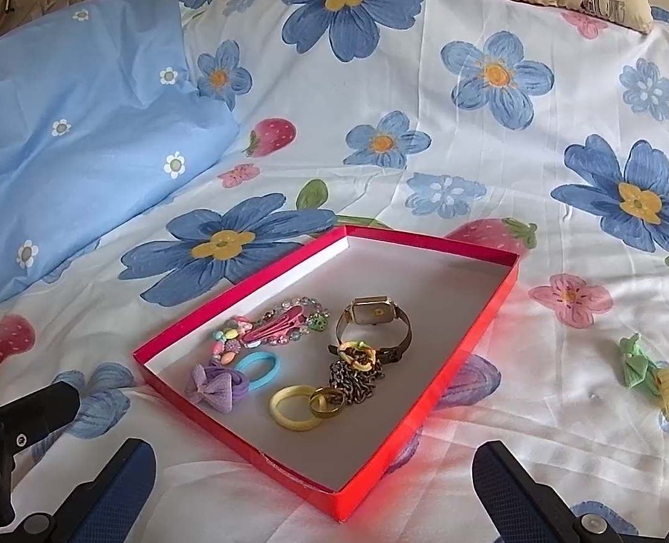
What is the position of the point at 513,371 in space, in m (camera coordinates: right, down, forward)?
(0.126, 0.065, 0.242)

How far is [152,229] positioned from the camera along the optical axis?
22.06 inches

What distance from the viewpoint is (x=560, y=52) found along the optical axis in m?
0.470

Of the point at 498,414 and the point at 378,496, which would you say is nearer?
the point at 378,496

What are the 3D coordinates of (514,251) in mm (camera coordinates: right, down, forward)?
(197, -27, 390)

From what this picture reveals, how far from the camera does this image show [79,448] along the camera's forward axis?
0.186 m

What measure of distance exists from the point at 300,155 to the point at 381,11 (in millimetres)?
311

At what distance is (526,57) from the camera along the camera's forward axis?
1.636 feet

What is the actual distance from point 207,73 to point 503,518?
0.932 m

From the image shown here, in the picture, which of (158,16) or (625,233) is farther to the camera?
(158,16)

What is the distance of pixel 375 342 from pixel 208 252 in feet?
0.926

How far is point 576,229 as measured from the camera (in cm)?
40.6

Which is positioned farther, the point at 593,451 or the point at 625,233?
the point at 625,233

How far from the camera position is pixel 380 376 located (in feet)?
0.833

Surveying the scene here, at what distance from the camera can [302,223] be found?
0.508 m

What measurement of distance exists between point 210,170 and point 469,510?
2.412 feet

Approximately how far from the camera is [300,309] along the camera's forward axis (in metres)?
0.322

